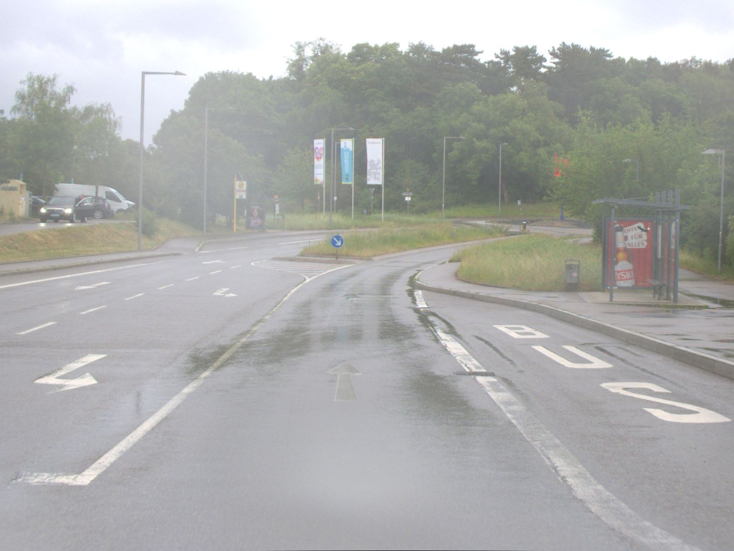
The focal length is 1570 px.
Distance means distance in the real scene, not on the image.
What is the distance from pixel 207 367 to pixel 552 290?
18.7 m

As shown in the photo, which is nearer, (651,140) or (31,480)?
(31,480)

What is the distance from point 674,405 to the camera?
537 inches

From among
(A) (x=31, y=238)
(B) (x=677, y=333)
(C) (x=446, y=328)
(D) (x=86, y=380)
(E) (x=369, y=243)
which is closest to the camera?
(D) (x=86, y=380)

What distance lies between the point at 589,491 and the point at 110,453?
328 cm

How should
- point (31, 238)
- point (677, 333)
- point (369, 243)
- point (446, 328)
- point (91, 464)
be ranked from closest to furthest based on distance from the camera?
point (91, 464) < point (677, 333) < point (446, 328) < point (31, 238) < point (369, 243)

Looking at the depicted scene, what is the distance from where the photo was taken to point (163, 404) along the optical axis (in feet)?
43.0

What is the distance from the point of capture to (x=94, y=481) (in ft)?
29.8

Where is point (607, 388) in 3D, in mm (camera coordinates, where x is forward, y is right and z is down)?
(15208, 2328, 1083)

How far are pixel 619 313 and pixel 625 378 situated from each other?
408 inches

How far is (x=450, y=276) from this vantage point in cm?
4543

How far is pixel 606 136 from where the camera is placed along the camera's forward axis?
79281 millimetres

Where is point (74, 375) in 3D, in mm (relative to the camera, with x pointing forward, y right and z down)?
(15579, -2888, 977)

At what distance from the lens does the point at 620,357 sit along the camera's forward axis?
60.8 feet

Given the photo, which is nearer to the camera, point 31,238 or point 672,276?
point 672,276

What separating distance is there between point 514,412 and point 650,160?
6708 cm

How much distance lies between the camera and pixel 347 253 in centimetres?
7039

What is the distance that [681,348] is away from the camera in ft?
65.6

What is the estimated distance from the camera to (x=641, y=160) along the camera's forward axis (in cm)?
7593

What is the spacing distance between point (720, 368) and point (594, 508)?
29.5 feet

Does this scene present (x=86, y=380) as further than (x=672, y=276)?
No

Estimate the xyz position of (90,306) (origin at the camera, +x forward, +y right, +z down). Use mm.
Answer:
(26353, -4624, 505)

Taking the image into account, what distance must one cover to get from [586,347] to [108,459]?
10979 millimetres
